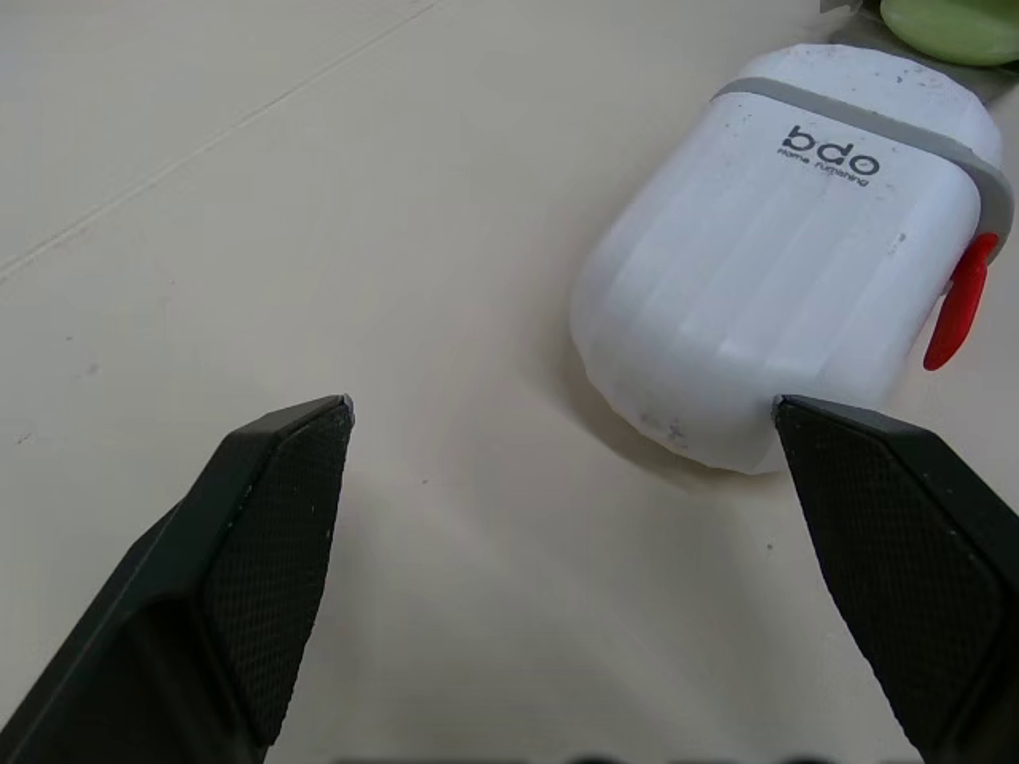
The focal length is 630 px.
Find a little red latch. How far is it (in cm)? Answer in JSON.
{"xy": [957, 301], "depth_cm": 12.9}
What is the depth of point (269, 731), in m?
0.07
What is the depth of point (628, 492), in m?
0.13
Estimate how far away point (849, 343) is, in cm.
10.8
